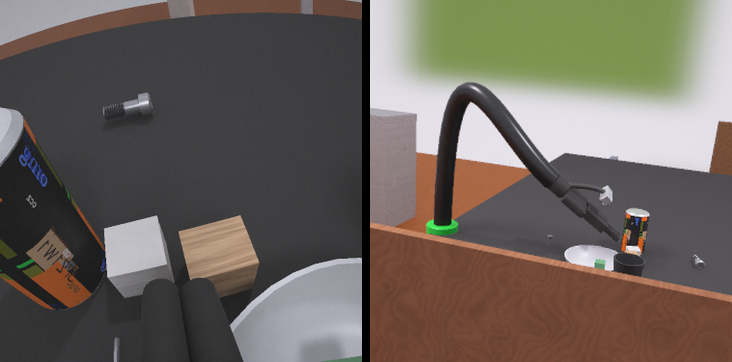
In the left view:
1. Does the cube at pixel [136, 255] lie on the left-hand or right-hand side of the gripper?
My answer: left.
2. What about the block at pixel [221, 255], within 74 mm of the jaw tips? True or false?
true
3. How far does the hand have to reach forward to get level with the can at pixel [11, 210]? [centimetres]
Estimated 1.5 cm.
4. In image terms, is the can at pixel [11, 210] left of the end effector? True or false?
true
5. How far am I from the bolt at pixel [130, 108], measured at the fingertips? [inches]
approx 9.1 in
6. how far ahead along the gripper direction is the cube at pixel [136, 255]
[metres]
0.058 m in the pointing direction.
